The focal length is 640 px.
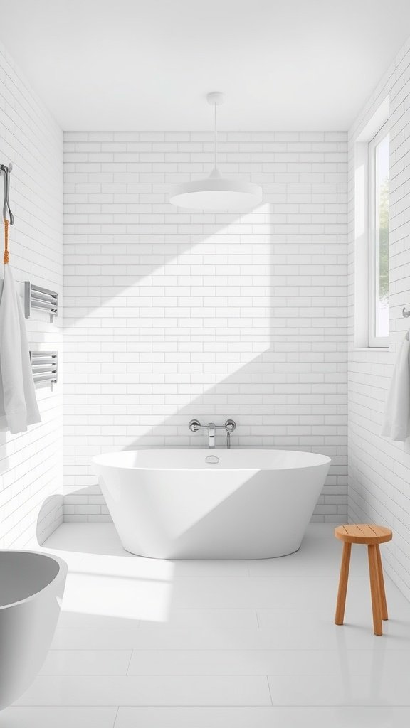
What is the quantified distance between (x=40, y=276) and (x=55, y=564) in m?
2.60

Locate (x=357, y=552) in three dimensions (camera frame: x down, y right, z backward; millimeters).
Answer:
(1327, 1076, -4523)

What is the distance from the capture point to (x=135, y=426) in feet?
17.2

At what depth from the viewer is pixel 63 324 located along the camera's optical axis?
525 centimetres

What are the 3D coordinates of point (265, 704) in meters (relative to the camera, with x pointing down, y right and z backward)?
(1.35, 0.24, -2.54)

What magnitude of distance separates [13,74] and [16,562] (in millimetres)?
2936

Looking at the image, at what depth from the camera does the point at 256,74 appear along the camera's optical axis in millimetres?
4113

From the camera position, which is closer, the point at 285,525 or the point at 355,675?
the point at 355,675

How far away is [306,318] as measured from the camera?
5266 mm

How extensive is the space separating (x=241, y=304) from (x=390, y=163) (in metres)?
1.69

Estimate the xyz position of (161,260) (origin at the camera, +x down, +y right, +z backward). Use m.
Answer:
(-0.85, -0.36, -5.24)

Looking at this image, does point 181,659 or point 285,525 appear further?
point 285,525

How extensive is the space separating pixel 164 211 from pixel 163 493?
2.35 m

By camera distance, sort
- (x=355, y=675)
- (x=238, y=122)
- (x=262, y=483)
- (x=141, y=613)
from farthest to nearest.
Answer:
(x=238, y=122) → (x=262, y=483) → (x=141, y=613) → (x=355, y=675)

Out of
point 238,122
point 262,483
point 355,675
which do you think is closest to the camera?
point 355,675

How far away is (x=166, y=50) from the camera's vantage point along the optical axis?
3.79 metres

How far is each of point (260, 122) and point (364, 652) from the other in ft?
12.6

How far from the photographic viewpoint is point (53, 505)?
4.93 metres

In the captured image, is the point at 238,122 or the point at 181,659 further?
the point at 238,122

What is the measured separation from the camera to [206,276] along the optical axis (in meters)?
5.25

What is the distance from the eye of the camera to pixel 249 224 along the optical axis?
5.25 m

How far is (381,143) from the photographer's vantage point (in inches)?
184

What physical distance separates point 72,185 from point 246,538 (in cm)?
310
